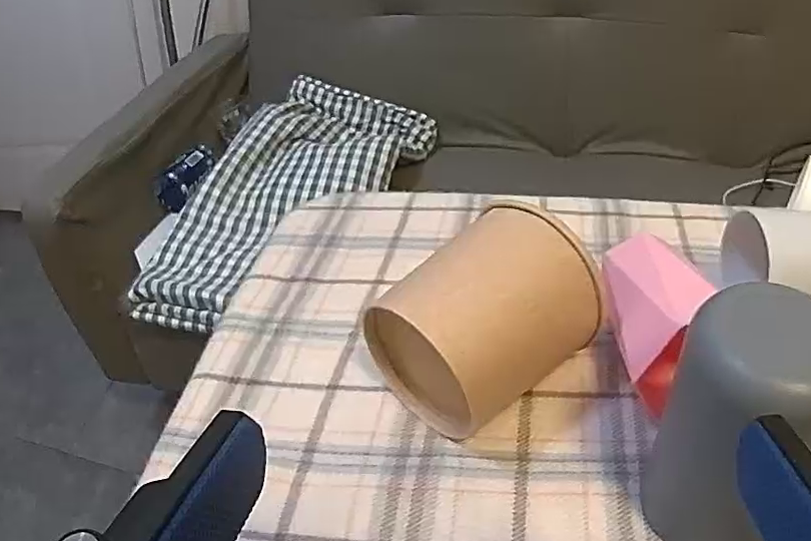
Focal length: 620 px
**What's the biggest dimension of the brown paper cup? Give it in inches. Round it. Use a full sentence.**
Lengthwise, the brown paper cup comes in at around 5 inches.

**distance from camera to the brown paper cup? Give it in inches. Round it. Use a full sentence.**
The brown paper cup has a depth from the camera of 10 inches.

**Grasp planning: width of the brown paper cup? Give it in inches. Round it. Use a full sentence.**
The real width of the brown paper cup is roughly 3 inches.

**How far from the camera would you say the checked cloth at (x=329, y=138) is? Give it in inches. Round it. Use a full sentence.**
The checked cloth at (x=329, y=138) appears at a camera distance of 36 inches.

